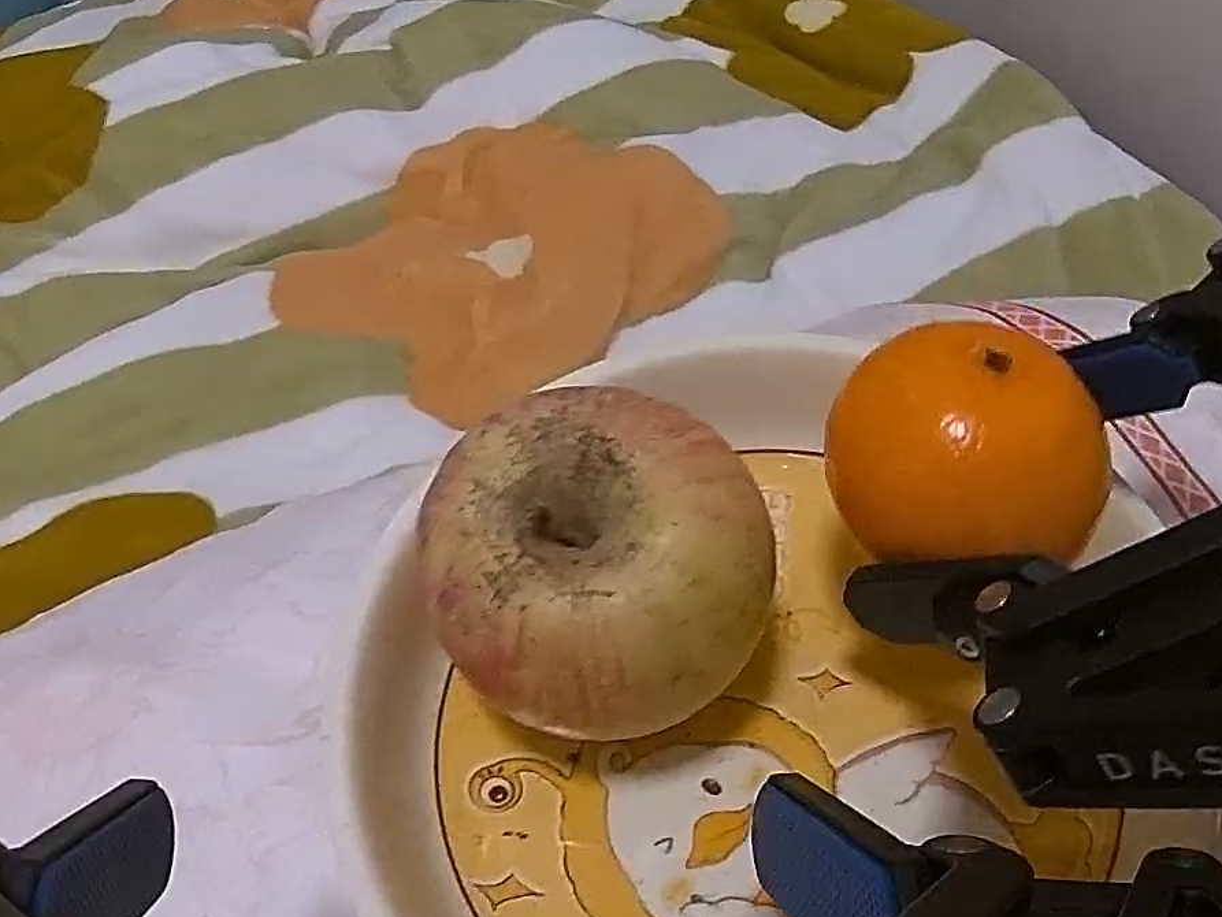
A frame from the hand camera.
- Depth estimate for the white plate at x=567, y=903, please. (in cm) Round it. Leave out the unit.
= 21
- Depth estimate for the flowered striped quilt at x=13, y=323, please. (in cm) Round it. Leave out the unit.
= 63
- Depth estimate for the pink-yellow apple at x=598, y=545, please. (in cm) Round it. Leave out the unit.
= 19
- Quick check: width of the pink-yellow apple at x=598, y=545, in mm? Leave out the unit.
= 70
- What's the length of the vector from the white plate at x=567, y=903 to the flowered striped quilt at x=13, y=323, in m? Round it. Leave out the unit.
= 0.58
